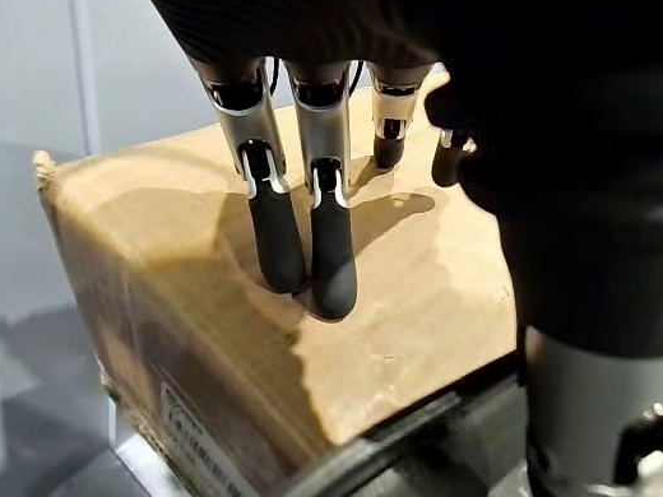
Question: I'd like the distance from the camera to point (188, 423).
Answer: Its depth is about 15.6 centimetres.

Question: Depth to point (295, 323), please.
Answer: Close to 13.2 centimetres.

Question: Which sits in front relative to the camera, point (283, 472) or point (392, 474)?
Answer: Closer: point (392, 474)

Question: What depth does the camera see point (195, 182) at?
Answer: 17.0 centimetres or so.

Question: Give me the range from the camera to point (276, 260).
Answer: Depth: 13.0 centimetres.

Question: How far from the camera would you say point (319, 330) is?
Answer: Its depth is about 13.0 centimetres.

